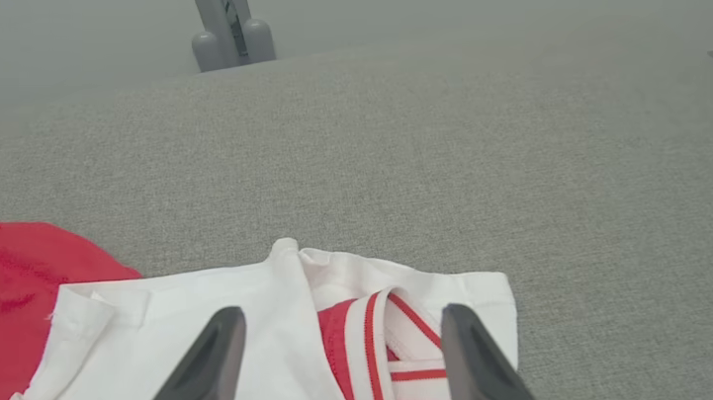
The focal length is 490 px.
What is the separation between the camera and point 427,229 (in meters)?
0.265

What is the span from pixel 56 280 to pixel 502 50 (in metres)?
0.344

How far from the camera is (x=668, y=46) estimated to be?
1.298 feet

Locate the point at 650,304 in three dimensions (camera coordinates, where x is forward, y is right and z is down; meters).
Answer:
(0.231, 0.140, 0.050)

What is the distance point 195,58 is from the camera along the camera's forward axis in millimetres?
751

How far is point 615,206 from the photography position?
27.4 centimetres

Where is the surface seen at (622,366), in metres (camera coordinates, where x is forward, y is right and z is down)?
(0.210, 0.118, 0.074)

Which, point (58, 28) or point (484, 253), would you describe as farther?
point (58, 28)

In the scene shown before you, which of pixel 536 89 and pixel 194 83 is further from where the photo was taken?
pixel 194 83

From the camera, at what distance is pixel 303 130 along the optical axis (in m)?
0.335

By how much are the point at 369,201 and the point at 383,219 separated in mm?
15

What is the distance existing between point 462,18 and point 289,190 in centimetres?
58.9

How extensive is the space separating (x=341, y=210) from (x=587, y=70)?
0.220 m

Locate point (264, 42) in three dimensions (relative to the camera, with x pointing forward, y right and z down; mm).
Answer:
(755, -136, -228)

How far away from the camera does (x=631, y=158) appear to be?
0.301m

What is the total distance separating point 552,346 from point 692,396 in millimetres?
60

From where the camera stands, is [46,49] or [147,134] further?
[46,49]

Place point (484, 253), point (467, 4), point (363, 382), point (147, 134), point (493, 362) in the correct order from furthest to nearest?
point (467, 4)
point (147, 134)
point (484, 253)
point (363, 382)
point (493, 362)

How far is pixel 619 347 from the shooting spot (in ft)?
0.710

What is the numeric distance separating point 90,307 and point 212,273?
2.23 inches

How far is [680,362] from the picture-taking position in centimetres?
21.1

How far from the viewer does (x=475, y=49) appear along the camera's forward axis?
40.4 centimetres

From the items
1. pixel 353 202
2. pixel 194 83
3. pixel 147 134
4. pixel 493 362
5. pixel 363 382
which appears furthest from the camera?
pixel 194 83
